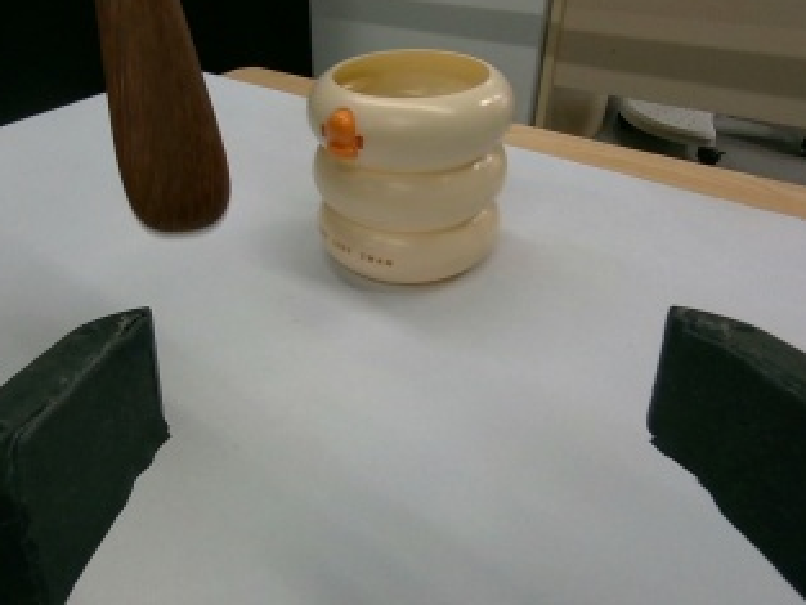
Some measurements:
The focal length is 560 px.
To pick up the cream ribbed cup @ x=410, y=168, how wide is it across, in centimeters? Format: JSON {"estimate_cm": 9.6}
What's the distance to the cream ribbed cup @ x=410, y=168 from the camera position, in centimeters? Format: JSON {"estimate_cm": 25.6}
